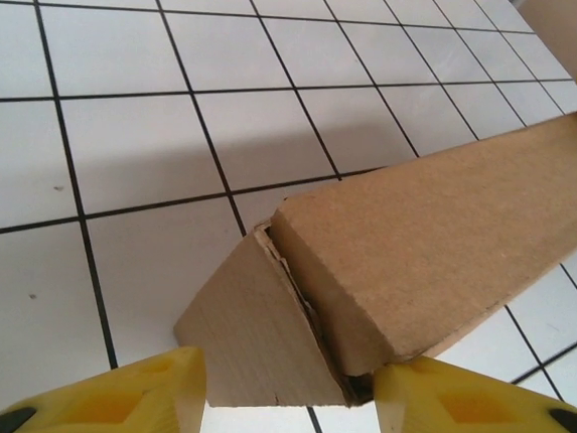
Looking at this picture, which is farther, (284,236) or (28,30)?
(28,30)

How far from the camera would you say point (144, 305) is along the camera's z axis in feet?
0.77

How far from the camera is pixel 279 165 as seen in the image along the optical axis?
1.063 ft

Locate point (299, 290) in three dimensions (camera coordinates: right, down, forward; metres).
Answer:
(0.003, 0.019, 0.100)

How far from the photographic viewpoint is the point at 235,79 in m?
0.35

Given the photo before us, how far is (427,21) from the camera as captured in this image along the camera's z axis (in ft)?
1.75

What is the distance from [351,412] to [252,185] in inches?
6.72

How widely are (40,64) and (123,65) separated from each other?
2.29 inches

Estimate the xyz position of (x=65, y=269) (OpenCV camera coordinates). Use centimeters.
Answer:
(-13.1, 3.1, 23.0)

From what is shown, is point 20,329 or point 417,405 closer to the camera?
point 417,405

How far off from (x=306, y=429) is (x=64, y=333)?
148mm

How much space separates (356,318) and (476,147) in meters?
0.09

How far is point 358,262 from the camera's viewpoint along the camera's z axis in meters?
0.09

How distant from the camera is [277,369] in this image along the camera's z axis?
0.391 ft

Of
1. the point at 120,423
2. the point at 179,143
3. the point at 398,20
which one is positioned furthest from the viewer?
the point at 398,20

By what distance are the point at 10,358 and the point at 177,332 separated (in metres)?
0.08

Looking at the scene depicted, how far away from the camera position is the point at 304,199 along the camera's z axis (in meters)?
0.10

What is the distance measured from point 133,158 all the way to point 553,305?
374mm

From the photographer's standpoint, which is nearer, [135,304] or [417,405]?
[417,405]

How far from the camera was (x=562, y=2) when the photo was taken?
667 millimetres

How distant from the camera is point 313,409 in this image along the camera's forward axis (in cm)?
23.9

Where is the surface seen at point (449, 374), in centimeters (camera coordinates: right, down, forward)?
(3.1, 3.0, 7.6)

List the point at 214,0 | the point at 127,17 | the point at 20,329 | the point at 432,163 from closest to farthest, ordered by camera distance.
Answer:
1. the point at 432,163
2. the point at 20,329
3. the point at 127,17
4. the point at 214,0
